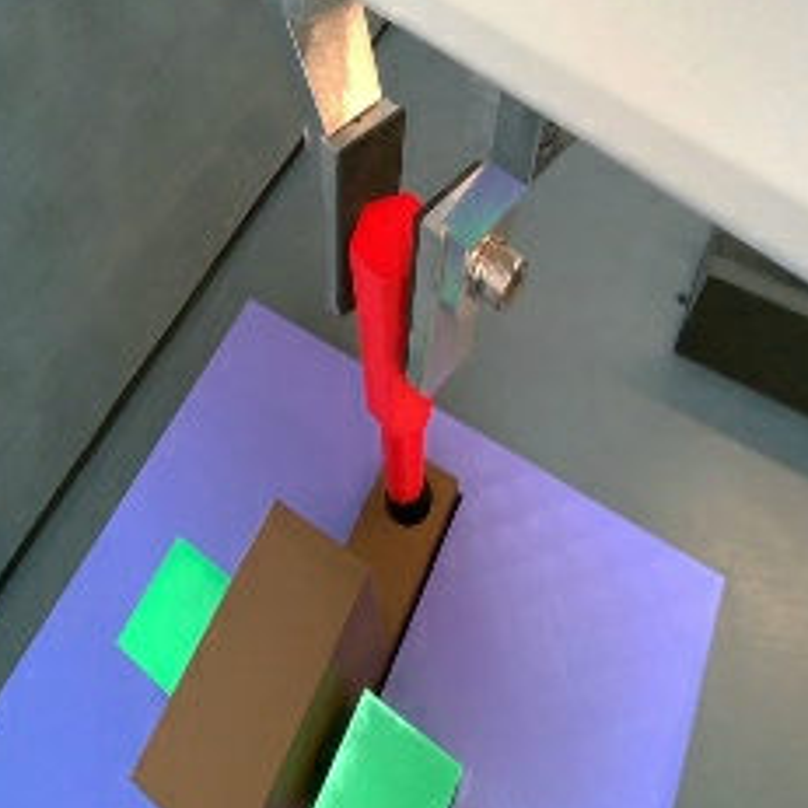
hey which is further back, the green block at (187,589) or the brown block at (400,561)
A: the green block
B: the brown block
B
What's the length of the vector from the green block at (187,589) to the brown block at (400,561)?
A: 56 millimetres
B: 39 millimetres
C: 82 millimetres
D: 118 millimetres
C
